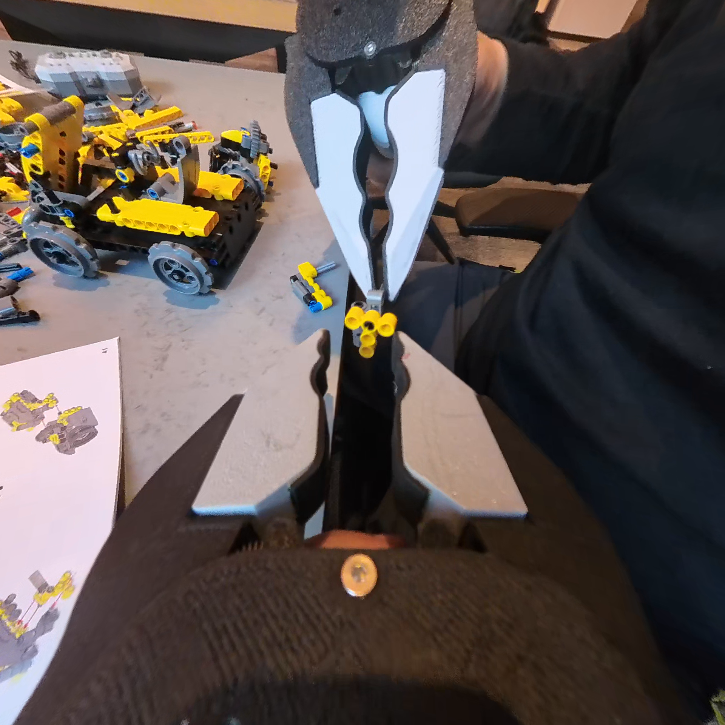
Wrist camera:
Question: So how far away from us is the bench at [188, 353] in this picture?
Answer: 19.2 cm.

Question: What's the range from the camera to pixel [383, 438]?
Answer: 17.6 cm.

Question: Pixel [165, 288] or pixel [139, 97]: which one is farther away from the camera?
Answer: Pixel [139, 97].

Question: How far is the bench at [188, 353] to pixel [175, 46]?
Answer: 65.4 cm.

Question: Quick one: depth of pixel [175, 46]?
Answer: 51.6 cm.

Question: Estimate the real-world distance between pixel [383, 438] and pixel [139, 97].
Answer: 51.1 cm.

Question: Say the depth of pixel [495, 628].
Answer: 4.4 cm.

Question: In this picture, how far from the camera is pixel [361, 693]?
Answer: 3.9 cm.

